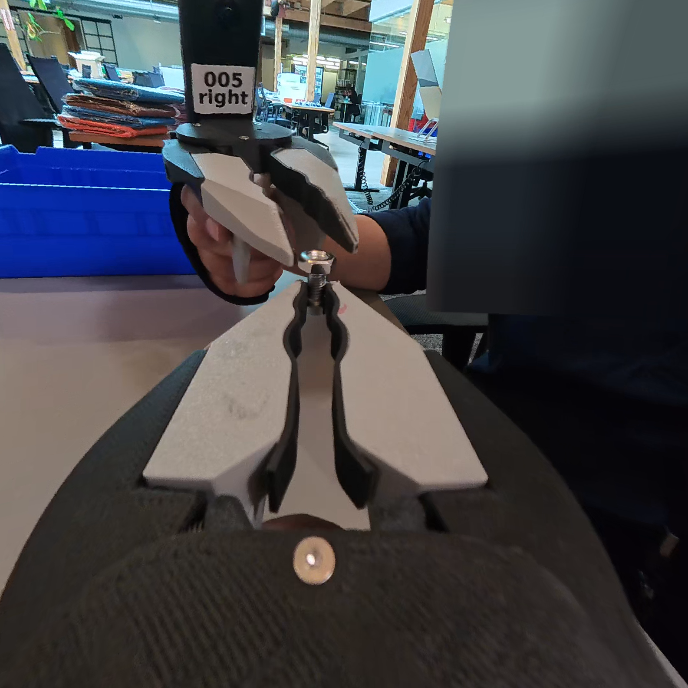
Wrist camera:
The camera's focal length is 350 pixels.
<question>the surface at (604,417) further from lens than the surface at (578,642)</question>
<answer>Yes</answer>
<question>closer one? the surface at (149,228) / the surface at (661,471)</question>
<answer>The surface at (661,471)</answer>
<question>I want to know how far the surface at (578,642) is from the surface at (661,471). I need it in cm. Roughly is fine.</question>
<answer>~28 cm</answer>
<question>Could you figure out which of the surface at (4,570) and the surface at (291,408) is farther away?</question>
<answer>The surface at (4,570)</answer>
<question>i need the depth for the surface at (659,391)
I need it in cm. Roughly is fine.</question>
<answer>~26 cm</answer>
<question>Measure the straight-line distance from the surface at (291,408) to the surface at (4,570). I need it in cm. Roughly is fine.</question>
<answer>~19 cm</answer>
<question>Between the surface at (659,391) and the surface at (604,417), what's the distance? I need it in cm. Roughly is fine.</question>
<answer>~4 cm</answer>
